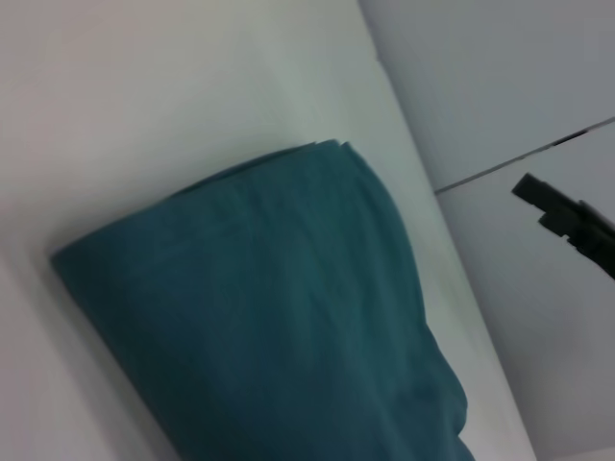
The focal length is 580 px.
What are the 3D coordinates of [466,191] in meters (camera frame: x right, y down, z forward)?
(0.228, -0.060, 0.811)

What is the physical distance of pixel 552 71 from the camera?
757 mm

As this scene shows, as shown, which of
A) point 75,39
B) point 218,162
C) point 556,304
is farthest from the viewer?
point 556,304

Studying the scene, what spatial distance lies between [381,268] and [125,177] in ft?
0.506

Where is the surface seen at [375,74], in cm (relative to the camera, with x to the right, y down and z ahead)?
(9.5, -20.7, 75.9)

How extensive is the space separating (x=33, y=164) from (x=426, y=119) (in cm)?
69.1

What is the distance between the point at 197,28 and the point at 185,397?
0.818ft

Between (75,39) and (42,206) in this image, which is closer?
(42,206)

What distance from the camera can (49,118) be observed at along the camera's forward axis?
229mm

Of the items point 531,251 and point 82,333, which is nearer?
point 82,333

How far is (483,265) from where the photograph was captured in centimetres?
80.5

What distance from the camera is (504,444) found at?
0.621 meters

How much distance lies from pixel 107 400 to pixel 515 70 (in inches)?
28.57

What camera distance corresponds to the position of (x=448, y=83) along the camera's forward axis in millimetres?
818

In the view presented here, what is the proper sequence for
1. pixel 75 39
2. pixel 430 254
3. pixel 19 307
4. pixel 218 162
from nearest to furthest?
pixel 19 307
pixel 75 39
pixel 218 162
pixel 430 254

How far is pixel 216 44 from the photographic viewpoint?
1.258ft

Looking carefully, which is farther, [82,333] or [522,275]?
[522,275]

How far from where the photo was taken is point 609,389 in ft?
2.448

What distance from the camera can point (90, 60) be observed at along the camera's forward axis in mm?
265

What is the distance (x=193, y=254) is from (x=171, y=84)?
14.2cm

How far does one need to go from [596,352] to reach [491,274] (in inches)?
6.24

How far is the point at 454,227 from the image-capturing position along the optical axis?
0.819m

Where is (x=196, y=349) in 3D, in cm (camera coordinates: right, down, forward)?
(-3.6, 3.9, 20.1)
